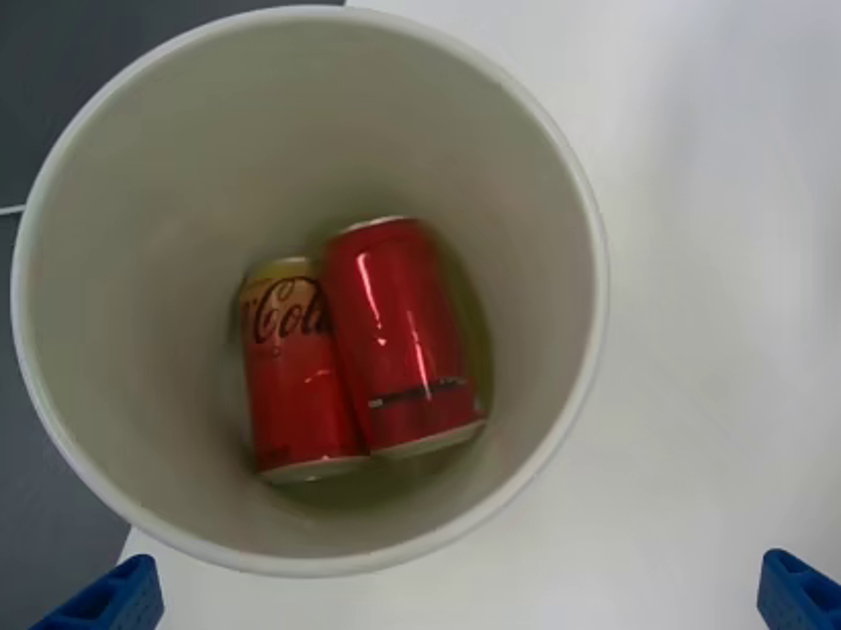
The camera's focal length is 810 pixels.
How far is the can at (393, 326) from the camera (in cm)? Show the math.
Physical size ≈ 12.3 cm
Opposite edges: (365, 224), (429, 451)
Apparent size = √((429 - 365)² + (451 - 224)²) = 236 px
Depth = focal length · physical size / apparent size = 810 · 12.3 / 236 = 42.2 cm
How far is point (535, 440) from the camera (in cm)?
28.8
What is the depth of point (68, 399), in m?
0.274
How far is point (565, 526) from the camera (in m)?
0.507
